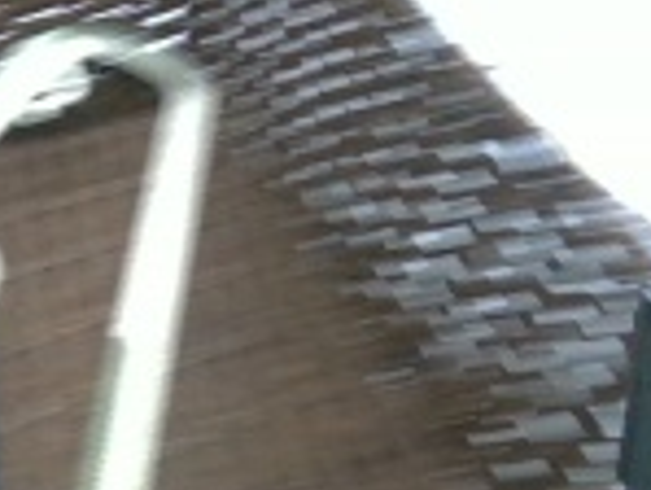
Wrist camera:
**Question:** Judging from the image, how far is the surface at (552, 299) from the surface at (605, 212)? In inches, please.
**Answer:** About 1.2 in

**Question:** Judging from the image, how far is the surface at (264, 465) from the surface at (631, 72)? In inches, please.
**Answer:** About 10.6 in

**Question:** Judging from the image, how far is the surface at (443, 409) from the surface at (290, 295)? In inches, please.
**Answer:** About 2.6 in

